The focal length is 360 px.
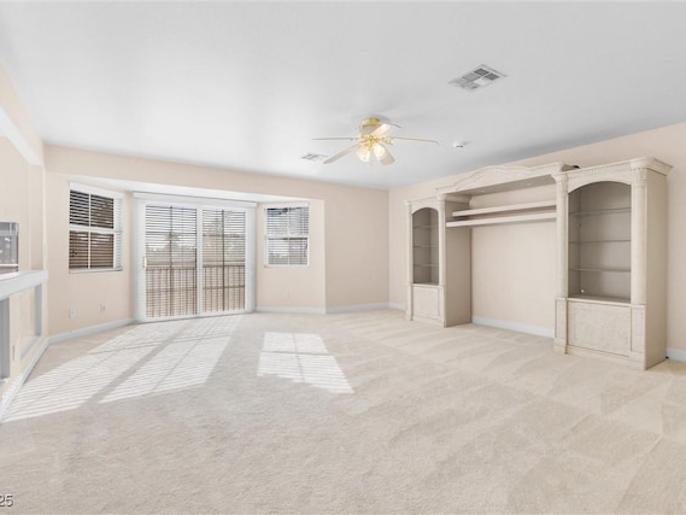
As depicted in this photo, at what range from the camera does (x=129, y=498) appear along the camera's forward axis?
1693mm

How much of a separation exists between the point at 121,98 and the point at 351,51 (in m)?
2.17

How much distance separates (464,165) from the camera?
5771 mm

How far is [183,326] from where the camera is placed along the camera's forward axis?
579 cm

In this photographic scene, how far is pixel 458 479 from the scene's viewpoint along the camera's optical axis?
1.90 m

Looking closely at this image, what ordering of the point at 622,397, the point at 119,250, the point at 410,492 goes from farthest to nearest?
the point at 119,250
the point at 622,397
the point at 410,492

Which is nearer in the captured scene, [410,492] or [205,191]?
[410,492]

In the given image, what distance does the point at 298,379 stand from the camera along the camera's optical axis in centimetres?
338

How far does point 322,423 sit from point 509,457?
1.17m

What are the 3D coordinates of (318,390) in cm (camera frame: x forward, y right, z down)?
(311, -22, 115)

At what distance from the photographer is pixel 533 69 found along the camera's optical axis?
2804 mm

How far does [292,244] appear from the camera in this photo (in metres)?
7.28

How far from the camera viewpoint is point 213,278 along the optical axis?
6.75 metres

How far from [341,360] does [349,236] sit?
367 cm

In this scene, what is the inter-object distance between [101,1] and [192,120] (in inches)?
68.9

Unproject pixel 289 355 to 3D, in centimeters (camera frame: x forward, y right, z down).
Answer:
(420, -63, 115)

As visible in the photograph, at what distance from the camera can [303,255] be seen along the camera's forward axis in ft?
23.9

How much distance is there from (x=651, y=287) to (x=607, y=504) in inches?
119

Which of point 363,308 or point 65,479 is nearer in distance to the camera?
point 65,479

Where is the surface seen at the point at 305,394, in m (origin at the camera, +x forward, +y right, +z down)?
(3.00, -0.32, 1.16)

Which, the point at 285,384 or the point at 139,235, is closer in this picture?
the point at 285,384

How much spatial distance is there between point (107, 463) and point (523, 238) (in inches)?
215

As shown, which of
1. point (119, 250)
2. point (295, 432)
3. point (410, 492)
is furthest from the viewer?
point (119, 250)
